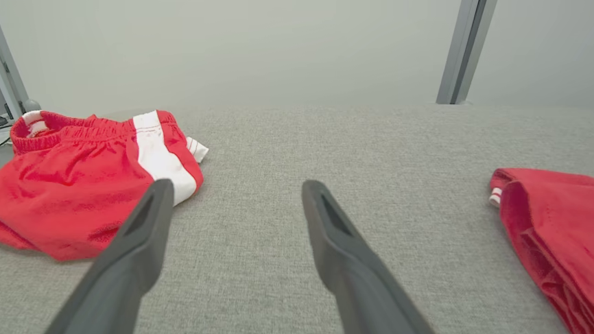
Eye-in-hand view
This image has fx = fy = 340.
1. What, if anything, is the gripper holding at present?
Nothing.
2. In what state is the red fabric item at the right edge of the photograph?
Folded.
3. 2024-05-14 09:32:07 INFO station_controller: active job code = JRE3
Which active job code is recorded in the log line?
The active job code recorded is JRE3.
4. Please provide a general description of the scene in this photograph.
Two red fabric items with white details lie on a grey, textured surface, one at the left and the other at the right edge. Two dark gripper fingers extend into the view from the bottom. A plain pale wall or panel and parts of a metal frame are visible in the background.
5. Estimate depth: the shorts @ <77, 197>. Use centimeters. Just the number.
21.1
